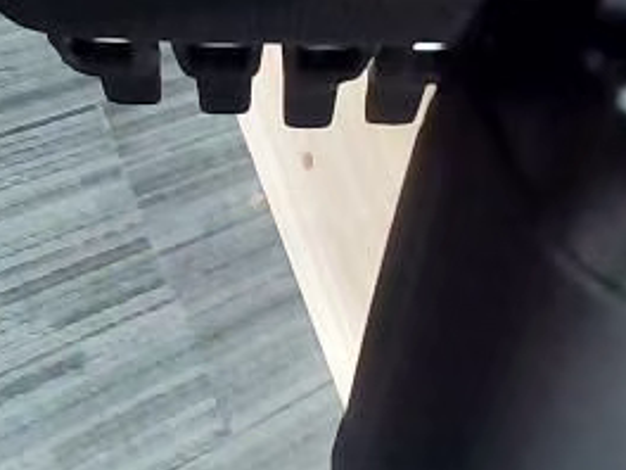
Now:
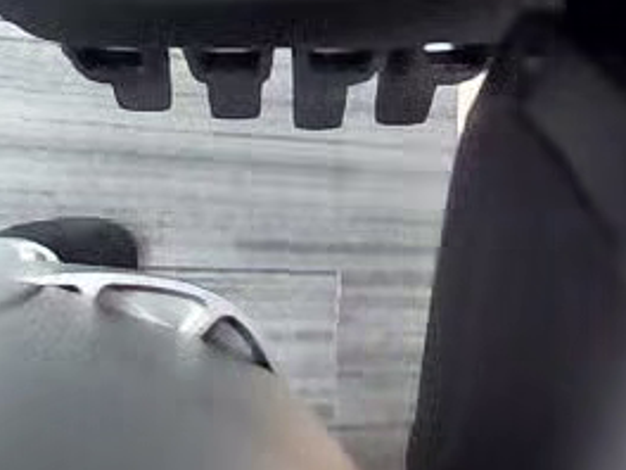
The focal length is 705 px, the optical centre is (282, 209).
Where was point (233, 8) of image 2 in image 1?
on the gripper
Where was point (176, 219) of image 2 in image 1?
out of view
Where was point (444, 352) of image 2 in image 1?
on the gripper
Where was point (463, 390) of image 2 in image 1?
on the gripper
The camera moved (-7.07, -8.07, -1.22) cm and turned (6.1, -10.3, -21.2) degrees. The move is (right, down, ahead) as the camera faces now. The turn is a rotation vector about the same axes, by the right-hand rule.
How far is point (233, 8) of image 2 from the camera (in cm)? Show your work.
In image 1: it moves with the camera, so can't triangulate
Estimated depth ≈ 6.9 cm
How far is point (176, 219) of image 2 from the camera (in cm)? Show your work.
In image 1: out of view, so can't triangulate
Estimated depth ≈ 59.5 cm
